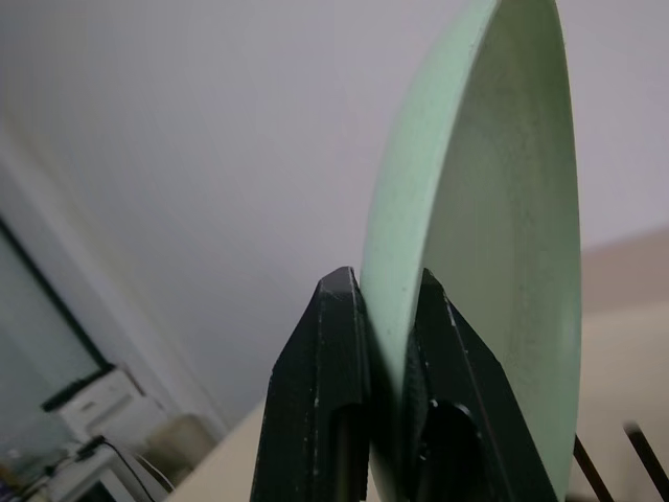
Prompt: what depth is the point at (142,32) at
Response: 87.4 cm.

Prompt: I need the actual distance from the point at (543,99) to the point at (546,131), not the on-screen one.
Response: 1.5 cm.

Prompt: If I drew a straight line from the point at (142,32) to the point at (548,105), how long would it be?
Response: 95.1 cm.

Prompt: which is deeper the point at (543,99) or the point at (378,243)
Response: The point at (543,99).

